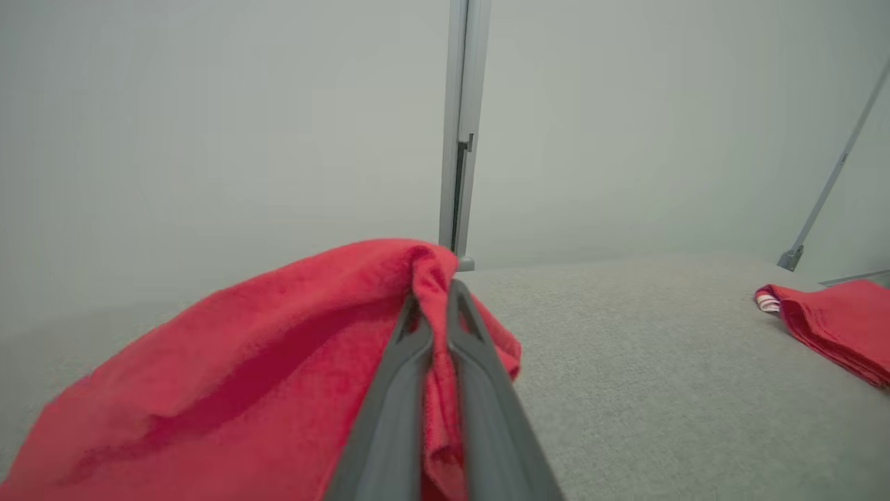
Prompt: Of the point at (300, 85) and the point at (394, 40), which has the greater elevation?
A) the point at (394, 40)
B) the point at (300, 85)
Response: A

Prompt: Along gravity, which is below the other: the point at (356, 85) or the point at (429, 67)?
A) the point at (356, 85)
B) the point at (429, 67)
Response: A

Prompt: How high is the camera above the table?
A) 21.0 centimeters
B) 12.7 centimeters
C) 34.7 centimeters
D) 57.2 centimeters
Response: A

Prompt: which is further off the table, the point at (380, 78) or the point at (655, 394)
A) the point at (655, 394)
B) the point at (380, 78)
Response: B

